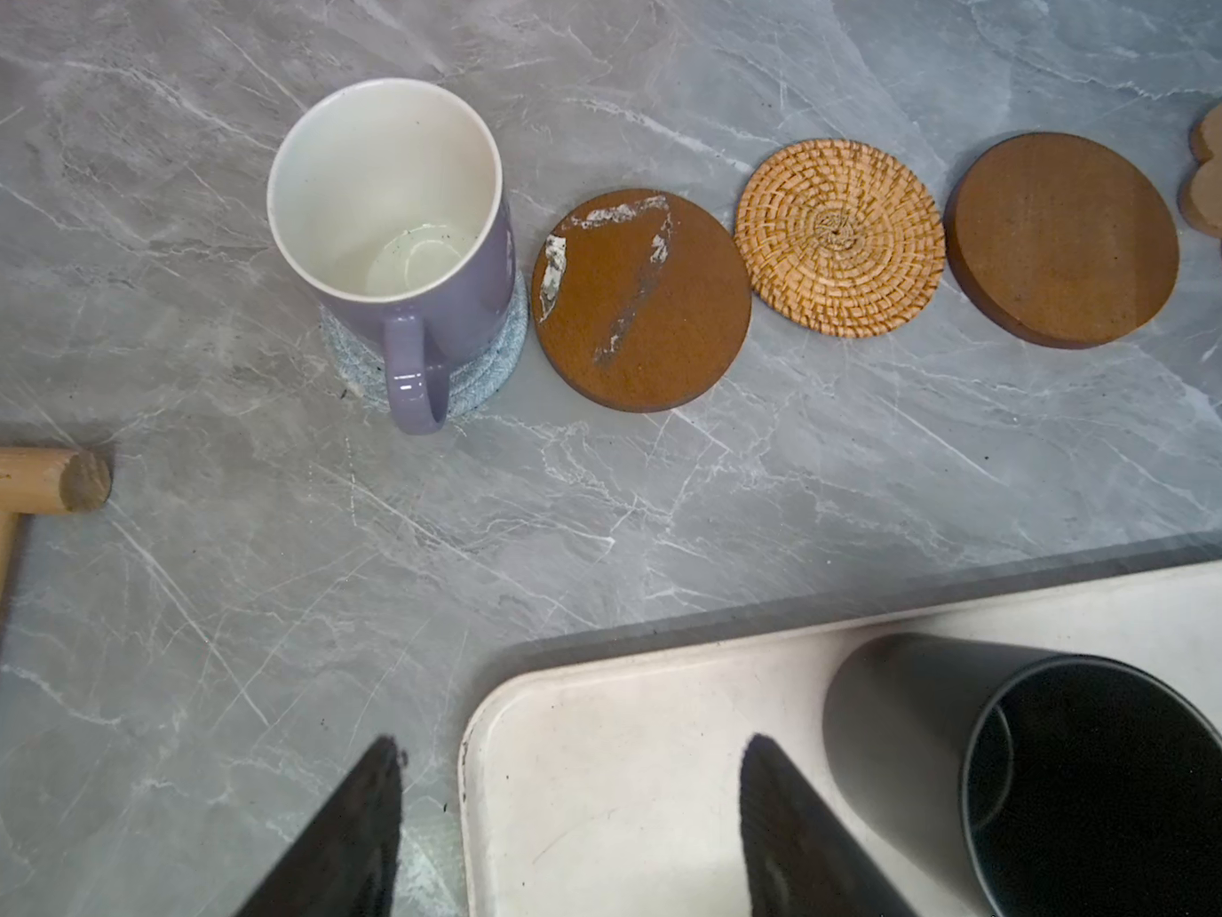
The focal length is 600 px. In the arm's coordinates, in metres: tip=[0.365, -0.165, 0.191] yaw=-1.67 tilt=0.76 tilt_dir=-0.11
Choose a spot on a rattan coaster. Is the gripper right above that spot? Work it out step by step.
Rattan coaster: pixel (840, 239)
Spot straight below the gripper: (573, 678)
Offset right in the image ≈ 0.139 m
Offset up in the image ≈ 0.198 m
Image right, in the arm's axes = (cos(yaw), sin(yaw)) = (cos(-1.67), sin(-1.67)) = (-0.099, -0.995)
Image up, in the arm's axes = (-sin(yaw), cos(yaw)) = (0.995, -0.099)
Move = offset right × image right + offset up × image up = 0.139 × (-0.099, -0.995) + 0.198 × (0.995, -0.099) = (0.183, -0.158) m
Goal = tip + move = (0.365, -0.165) + (0.183, -0.158) = (0.548, -0.323) m
Distance to move = √(0.183² + (-0.158)²) = 0.242 m
Lined up (within 0.02 m)? 0.242 ≥ 0.02, so no
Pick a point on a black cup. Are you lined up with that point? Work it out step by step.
Black cup: pixel (1108, 816)
Spot straight below the gripper: (573, 678)
Offset right in the image ≈ 0.183 m
Offset up in the image ≈ -0.039 m
Image right, in the arm's axes = (cos(yaw), sin(yaw)) = (cos(-1.67), sin(-1.67)) = (-0.099, -0.995)
Image up, in the arm's axes = (-sin(yaw), cos(yaw)) = (0.995, -0.099)
Move = offset right × image right + offset up × image up = 0.183 × (-0.099, -0.995) + (-0.039) × (0.995, -0.099) = (-0.057, -0.178) m
Goal = tip + move = (0.365, -0.165) + (-0.057, -0.178) = (0.308, -0.343) m
Distance to move = √((-0.057)² + (-0.178)²) = 0.187 m
Lined up (within 0.02 m)? 0.187 ≥ 0.02, so no
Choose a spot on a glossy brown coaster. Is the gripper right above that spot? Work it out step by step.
Glossy brown coaster: pixel (642, 303)
Spot straight below the gripper: (573, 678)
Offset right in the image ≈ 0.035 m
Offset up in the image ≈ 0.162 m
Image right, in the arm's axes = (cos(yaw), sin(yaw)) = (cos(-1.67), sin(-1.67)) = (-0.099, -0.995)
Image up, in the arm's axes = (-sin(yaw), cos(yaw)) = (0.995, -0.099)
Move = offset right × image right + offset up × image up = 0.035 × (-0.099, -0.995) + 0.162 × (0.995, -0.099) = (0.158, -0.051) m
Goal = tip + move = (0.365, -0.165) + (0.158, -0.051) = (0.523, -0.216) m
Distance to move = √(0.158² + (-0.051)²) = 0.166 m
Lined up (within 0.02 m)? 0.166 ≥ 0.02, so no
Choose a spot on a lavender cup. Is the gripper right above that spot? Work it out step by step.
Lavender cup: pixel (388, 216)
Spot straight below the gripper: (573, 678)
Offset right in the image ≈ -0.087 m
Offset up in the image ≈ 0.196 m
Image right, in the arm's axes = (cos(yaw), sin(yaw)) = (cos(-1.67), sin(-1.67)) = (-0.099, -0.995)
Image up, in the arm's axes = (-sin(yaw), cos(yaw)) = (0.995, -0.099)
Move = offset right × image right + offset up × image up = -0.087 × (-0.099, -0.995) + 0.196 × (0.995, -0.099) = (0.204, 0.067) m
Goal = tip + move = (0.365, -0.165) + (0.204, 0.067) = (0.569, -0.098) m
Distance to move = √(0.204² + 0.067²) = 0.215 m
Lined up (within 0.02 m)? 0.215 ≥ 0.02, so no
